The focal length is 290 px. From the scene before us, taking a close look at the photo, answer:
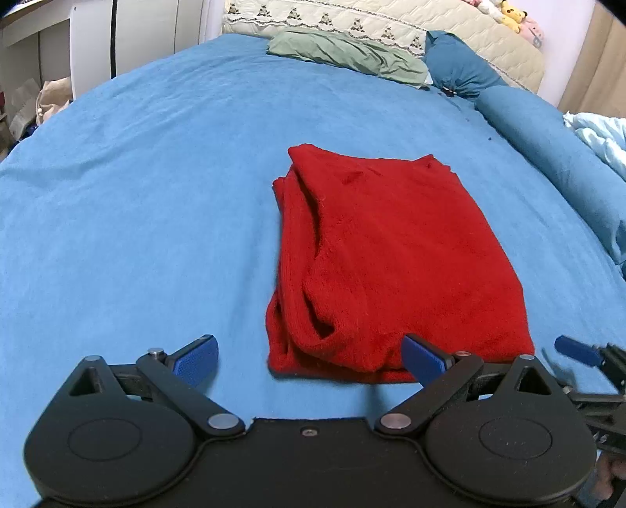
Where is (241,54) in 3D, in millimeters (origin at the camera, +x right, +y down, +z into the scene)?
(-219, -686, 707)

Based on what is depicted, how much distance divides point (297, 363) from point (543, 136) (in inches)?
36.67

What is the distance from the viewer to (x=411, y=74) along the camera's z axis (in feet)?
2.881

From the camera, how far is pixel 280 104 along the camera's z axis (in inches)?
17.67

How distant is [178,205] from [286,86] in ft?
1.520

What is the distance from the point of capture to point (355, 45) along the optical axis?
835mm

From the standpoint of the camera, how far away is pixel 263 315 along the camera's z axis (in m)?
0.187

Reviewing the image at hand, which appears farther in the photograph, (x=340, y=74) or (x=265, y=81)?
(x=340, y=74)

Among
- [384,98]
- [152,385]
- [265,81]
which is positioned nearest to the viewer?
[152,385]

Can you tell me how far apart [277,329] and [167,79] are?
590mm

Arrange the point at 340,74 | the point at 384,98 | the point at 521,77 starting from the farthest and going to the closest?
the point at 521,77, the point at 340,74, the point at 384,98

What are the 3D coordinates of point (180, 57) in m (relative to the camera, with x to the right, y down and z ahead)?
(-0.368, -0.608, 0.592)

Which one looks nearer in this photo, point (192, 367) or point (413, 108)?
point (192, 367)

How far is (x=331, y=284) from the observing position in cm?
16.8

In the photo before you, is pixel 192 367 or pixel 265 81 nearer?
pixel 192 367

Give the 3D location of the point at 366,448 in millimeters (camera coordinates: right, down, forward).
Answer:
(12, 37, 53)

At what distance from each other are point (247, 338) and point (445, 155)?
477 mm

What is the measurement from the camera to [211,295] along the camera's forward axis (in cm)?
18.8

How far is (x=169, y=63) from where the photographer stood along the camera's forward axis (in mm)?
533

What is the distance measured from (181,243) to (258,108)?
0.324m

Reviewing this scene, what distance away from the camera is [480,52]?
3.283 feet

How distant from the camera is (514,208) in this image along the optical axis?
39.9 centimetres

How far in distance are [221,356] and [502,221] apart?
402mm
